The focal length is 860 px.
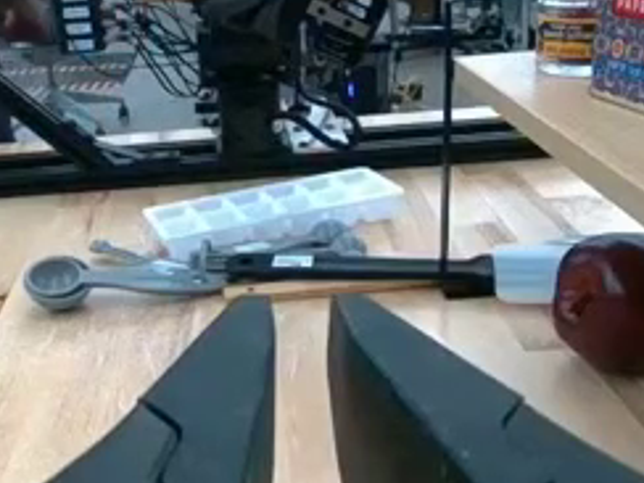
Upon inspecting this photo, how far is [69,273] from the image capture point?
0.53 metres

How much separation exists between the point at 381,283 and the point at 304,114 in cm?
27.8

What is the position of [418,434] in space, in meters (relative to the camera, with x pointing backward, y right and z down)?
(-0.074, 0.008, 0.016)

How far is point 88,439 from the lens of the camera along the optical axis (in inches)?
16.01

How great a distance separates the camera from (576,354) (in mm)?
465

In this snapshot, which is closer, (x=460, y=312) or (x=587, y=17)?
(x=587, y=17)

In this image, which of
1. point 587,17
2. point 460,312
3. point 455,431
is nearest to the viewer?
point 455,431

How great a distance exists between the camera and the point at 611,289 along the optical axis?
433 millimetres

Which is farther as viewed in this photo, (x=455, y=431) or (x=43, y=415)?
(x=43, y=415)

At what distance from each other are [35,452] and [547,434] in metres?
0.37

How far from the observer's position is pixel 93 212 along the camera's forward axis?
685mm

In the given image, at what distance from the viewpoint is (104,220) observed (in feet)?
2.18

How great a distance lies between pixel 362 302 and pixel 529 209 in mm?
576

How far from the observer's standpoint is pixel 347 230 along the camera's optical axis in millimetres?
615

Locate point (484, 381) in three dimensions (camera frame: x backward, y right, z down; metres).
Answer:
(-0.083, 0.015, 0.013)

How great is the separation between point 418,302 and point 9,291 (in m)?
0.27

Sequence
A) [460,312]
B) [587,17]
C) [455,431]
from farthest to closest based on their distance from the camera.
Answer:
[460,312], [587,17], [455,431]

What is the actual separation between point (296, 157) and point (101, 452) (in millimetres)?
689

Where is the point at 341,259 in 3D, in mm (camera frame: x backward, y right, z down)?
(-554, 11, 11)

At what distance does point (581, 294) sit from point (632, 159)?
0.506ft

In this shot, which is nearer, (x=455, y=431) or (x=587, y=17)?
(x=455, y=431)

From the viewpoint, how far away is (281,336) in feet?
1.62

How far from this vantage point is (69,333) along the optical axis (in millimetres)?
501
